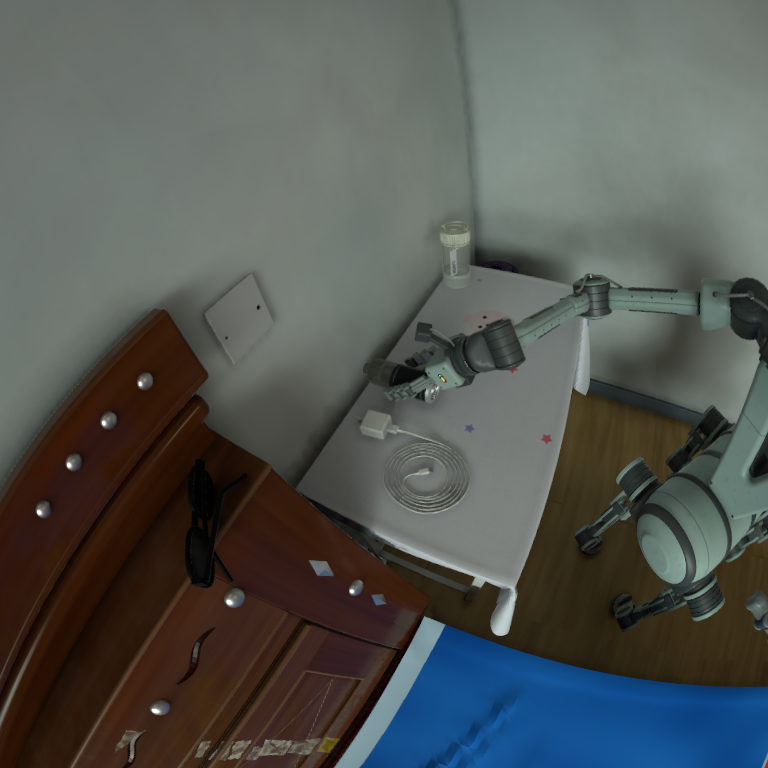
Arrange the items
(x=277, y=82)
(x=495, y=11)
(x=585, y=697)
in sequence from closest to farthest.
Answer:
(x=277, y=82)
(x=585, y=697)
(x=495, y=11)

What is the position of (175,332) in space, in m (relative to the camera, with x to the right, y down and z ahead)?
(-0.204, -0.051, 0.295)

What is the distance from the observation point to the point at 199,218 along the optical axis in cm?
31.9

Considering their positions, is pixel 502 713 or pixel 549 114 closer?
pixel 502 713

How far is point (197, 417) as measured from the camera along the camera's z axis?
0.346 m

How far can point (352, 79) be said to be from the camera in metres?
0.426

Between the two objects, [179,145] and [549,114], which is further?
[549,114]

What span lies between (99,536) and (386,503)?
0.427 metres

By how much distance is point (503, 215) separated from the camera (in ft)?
3.578

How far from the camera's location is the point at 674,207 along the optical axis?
28.25 inches

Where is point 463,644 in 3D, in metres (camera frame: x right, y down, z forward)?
(0.168, 0.549, 0.573)

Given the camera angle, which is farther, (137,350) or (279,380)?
(279,380)

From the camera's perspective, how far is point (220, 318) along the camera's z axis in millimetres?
384

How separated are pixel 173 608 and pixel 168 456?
166 mm

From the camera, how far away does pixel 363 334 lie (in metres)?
0.706

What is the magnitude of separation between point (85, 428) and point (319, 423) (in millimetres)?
449

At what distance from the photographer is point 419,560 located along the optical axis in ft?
3.611

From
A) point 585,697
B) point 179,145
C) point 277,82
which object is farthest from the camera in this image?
point 585,697

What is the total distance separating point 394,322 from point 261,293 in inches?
16.66

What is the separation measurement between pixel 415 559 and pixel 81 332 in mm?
1163

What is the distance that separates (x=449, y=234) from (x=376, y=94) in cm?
39.6

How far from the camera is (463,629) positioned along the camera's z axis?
0.910 metres

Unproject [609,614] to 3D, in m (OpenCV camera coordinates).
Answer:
(0.765, 0.782, 0.814)
